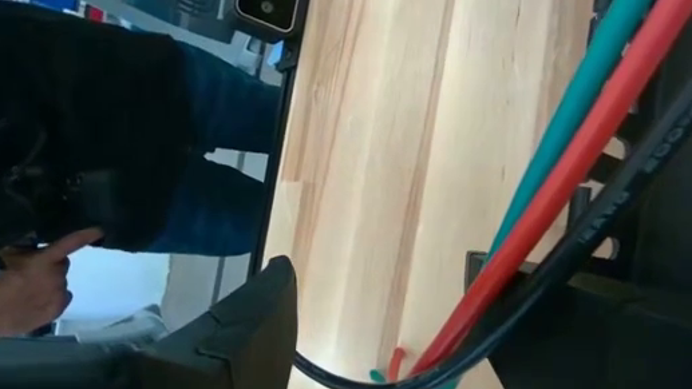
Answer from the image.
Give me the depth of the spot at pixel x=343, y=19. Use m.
0.279
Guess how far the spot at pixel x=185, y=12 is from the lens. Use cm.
136.1
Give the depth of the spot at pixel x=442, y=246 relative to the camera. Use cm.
19.1
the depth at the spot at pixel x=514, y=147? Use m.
0.171
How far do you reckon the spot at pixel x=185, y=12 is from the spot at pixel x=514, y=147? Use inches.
56.6
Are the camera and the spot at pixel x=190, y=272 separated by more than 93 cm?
yes
